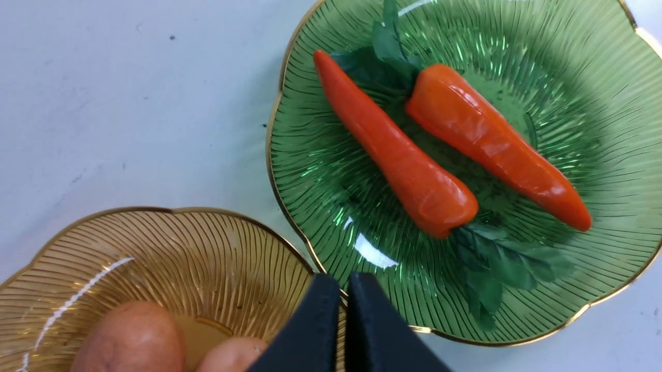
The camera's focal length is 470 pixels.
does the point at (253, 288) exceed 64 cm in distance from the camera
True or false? false
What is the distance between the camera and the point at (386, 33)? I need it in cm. 30.7 cm, roughly.
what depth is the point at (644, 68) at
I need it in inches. Close to 11.8 in.
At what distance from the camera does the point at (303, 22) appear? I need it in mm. 299 mm from the camera.
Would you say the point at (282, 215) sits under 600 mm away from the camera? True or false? true
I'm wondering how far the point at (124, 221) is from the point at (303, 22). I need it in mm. Roughly 166 mm in a straight line.
